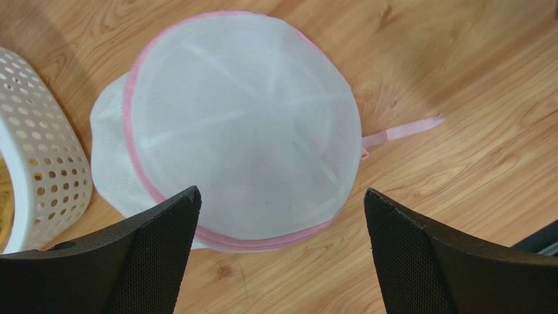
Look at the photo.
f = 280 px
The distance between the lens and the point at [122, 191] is 20 centimetres.
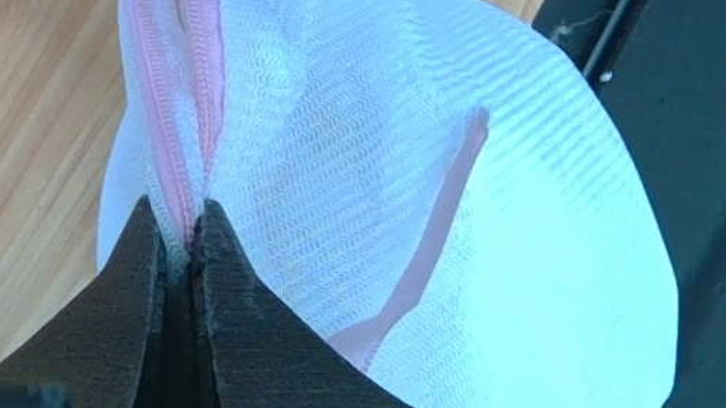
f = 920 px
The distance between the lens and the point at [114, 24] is 28 centimetres.
